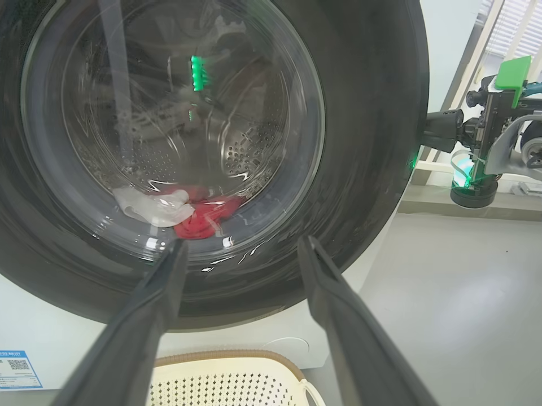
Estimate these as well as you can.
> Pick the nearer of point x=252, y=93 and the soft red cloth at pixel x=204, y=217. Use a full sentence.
Between point x=252, y=93 and the soft red cloth at pixel x=204, y=217, the one that comes first in depth is point x=252, y=93.
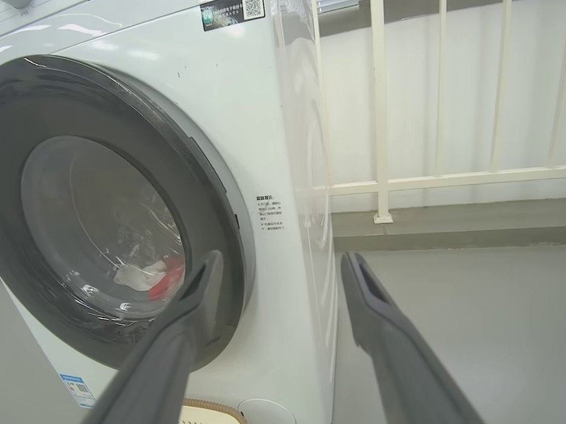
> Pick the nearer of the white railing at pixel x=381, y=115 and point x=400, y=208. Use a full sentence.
Between the white railing at pixel x=381, y=115 and point x=400, y=208, the one that comes first in depth is the white railing at pixel x=381, y=115.
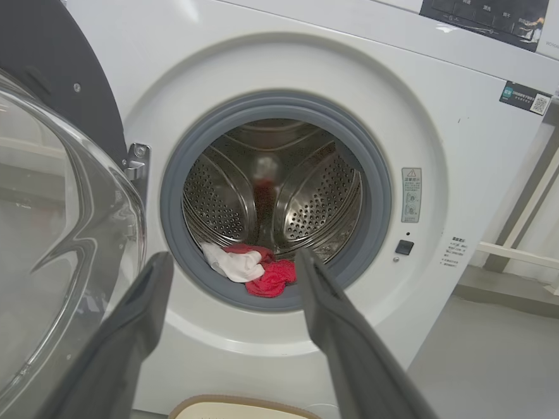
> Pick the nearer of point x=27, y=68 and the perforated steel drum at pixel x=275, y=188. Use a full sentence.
Between point x=27, y=68 and the perforated steel drum at pixel x=275, y=188, the one that comes first in depth is point x=27, y=68.
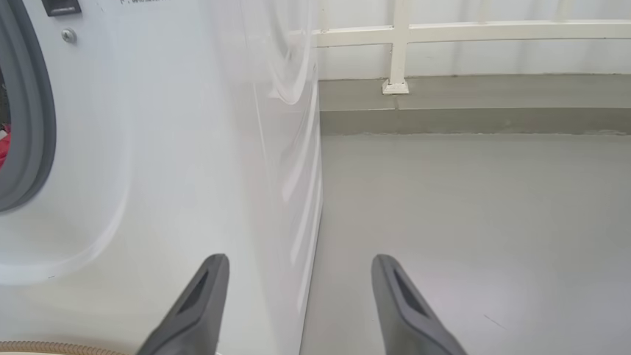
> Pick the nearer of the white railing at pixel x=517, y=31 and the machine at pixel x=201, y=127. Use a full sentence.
Between the white railing at pixel x=517, y=31 and the machine at pixel x=201, y=127, the one that comes first in depth is the machine.
